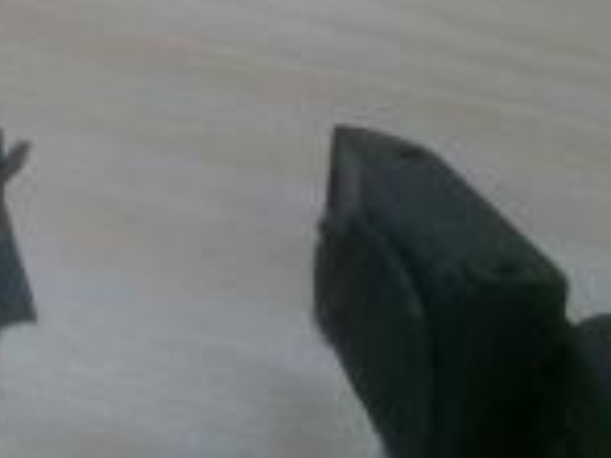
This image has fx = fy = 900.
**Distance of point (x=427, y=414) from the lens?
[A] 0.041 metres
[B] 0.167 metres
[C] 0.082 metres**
[C] 0.082 metres

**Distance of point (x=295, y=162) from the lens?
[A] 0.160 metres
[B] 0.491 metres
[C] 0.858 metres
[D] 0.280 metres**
[A] 0.160 metres

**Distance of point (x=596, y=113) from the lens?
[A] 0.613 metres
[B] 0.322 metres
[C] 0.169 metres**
[C] 0.169 metres

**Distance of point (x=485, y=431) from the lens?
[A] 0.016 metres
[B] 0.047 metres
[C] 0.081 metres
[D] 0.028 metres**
[C] 0.081 metres

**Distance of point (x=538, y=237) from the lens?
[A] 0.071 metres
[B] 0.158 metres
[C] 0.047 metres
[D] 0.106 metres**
[B] 0.158 metres

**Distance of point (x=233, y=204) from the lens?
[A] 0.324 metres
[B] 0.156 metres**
[B] 0.156 metres

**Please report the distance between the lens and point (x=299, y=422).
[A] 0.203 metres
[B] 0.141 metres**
[B] 0.141 metres

